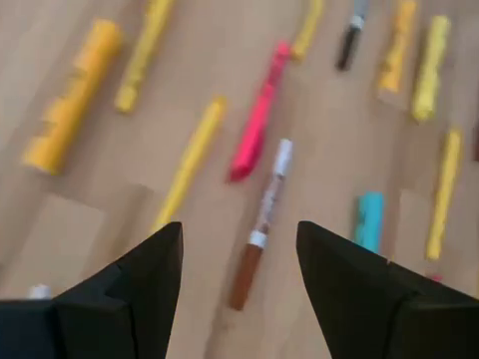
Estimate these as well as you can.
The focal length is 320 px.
how far left-right is the pink highlighter seen at <248, 150> relative to the hand
(in millimeters) Format: JSON Count right as positive.
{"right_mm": 17}

Can you tell me the distance from the gripper's fingers to the thin yellow marker seen at <453, 140>, in millimeters? Format: JSON
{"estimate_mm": 305}

What depth does the camera see the pink highlighter seen at <248, 150> at, in millimeters? Format: JSON
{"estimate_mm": 249}

